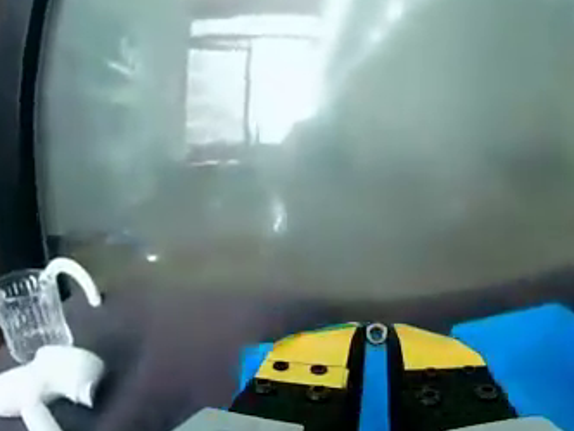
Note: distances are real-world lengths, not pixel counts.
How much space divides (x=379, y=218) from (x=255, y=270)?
0.18 m

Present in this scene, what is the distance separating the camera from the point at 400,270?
1.633 ft

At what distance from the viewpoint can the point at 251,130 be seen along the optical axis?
0.47 meters

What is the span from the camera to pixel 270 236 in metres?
0.49

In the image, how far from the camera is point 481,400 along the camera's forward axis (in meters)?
0.06

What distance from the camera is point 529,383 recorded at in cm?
20.1

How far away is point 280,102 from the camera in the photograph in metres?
0.46

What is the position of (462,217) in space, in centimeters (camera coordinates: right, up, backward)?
(24.5, -0.6, -47.6)

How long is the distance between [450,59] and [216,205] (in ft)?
1.22

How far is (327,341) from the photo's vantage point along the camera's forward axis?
9.8 centimetres

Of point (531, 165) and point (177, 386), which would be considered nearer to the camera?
point (177, 386)

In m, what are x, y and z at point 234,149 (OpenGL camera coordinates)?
(-0.070, 0.083, -0.471)

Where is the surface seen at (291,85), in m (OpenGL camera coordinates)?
(0.001, 0.164, -0.450)

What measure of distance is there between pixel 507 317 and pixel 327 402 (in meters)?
0.28

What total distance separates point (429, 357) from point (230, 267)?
439 mm

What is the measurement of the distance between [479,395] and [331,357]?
0.126 ft

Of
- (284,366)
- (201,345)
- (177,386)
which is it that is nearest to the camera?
(284,366)

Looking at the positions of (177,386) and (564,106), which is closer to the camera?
(177,386)

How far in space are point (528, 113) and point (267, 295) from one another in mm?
464

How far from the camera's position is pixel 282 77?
0.45 metres

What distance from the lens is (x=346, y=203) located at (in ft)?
1.57

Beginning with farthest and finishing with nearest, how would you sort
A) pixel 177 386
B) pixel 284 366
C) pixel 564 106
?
pixel 564 106 > pixel 177 386 > pixel 284 366

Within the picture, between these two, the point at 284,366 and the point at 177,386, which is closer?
the point at 284,366
